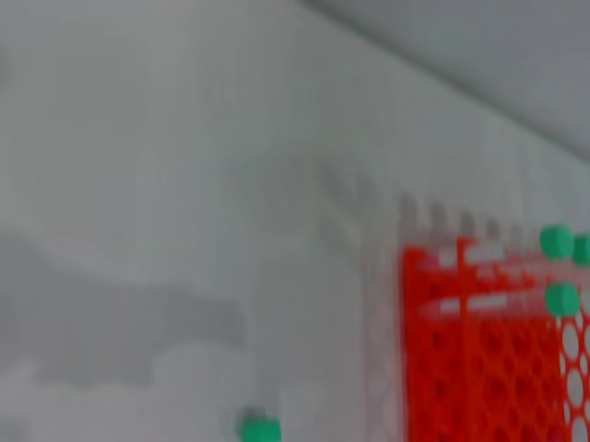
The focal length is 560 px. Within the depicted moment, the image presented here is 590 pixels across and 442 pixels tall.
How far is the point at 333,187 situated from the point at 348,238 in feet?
0.12

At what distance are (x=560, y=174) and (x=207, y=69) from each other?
0.44 meters

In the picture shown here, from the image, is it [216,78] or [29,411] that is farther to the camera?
[216,78]

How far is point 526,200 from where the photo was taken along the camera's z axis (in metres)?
0.56

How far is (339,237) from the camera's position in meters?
0.39

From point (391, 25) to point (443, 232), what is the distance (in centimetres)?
17.3

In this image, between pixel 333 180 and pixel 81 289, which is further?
pixel 333 180

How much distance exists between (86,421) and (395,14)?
14.07 inches

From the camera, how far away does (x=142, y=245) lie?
29.3 centimetres

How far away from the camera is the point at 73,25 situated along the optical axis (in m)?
0.29

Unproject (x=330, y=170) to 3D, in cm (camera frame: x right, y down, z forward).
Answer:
(2.9, -3.7, 39.3)

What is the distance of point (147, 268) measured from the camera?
0.955 feet

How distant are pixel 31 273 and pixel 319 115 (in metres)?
0.22

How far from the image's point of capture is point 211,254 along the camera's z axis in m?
0.32

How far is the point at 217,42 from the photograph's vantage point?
34.8cm

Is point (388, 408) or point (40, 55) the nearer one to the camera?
point (40, 55)

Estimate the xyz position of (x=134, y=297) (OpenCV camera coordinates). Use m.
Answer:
(-0.078, 0.037, 0.283)

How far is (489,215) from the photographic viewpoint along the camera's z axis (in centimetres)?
51.3

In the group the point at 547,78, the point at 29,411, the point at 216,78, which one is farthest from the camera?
the point at 547,78

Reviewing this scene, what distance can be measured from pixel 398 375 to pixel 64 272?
247mm

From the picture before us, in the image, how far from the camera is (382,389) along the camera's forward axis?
39.4 centimetres

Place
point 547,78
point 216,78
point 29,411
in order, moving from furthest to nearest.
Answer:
point 547,78
point 216,78
point 29,411

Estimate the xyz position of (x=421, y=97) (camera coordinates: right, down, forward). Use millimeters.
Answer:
(111, -106, 473)
